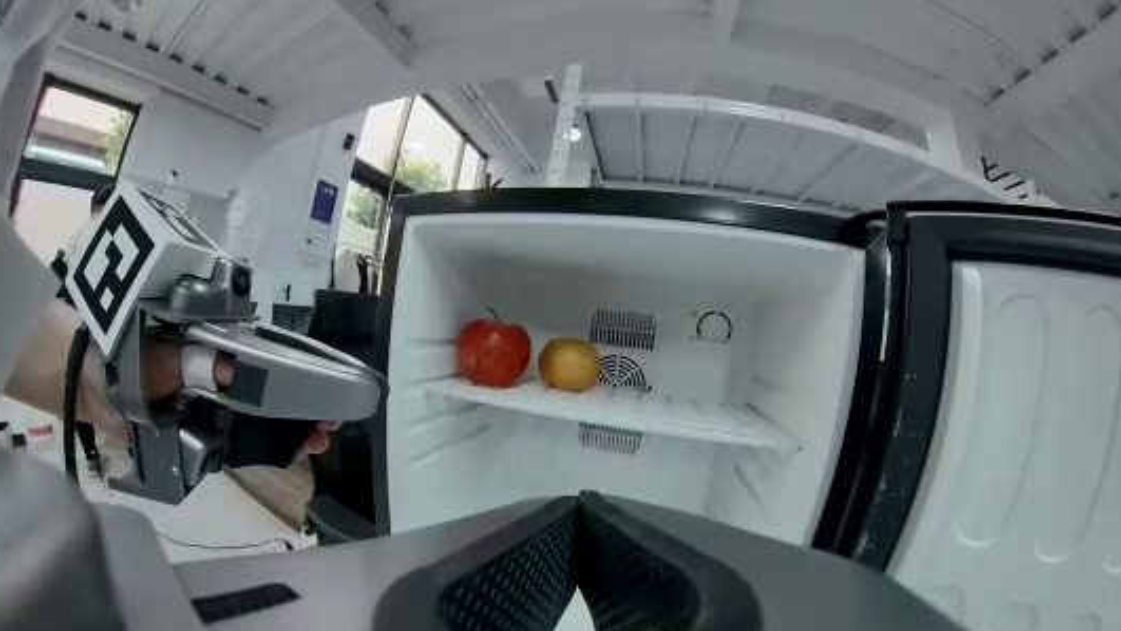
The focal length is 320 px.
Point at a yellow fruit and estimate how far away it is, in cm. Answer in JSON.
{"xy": [568, 361], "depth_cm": 32.9}
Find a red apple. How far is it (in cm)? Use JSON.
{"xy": [492, 349], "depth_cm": 30.8}
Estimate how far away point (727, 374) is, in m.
0.395
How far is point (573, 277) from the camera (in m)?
0.431
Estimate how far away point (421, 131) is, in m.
4.191
